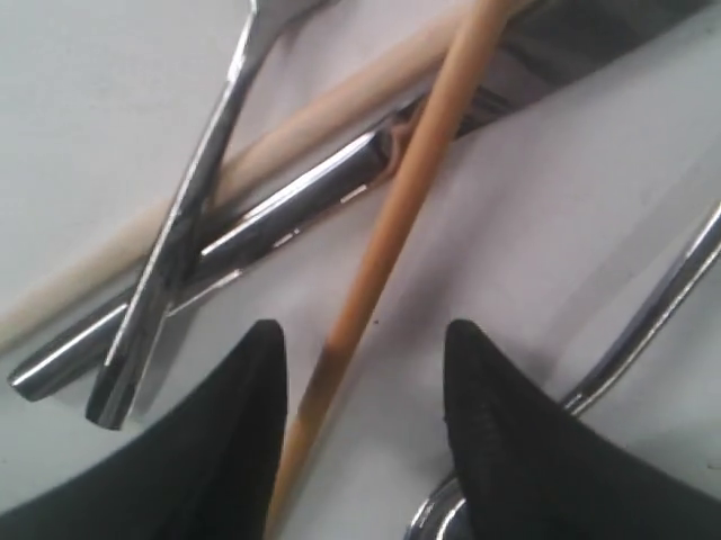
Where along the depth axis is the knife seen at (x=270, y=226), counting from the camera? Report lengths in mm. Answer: 131mm
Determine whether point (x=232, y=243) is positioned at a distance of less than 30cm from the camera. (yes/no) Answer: yes
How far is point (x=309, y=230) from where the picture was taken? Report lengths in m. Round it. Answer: 0.13m
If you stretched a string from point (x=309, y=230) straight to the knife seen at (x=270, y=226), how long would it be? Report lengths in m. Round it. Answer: 0.01m
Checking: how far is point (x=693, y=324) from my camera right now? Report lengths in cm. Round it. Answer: 14cm
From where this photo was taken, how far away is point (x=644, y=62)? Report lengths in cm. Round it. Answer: 12cm
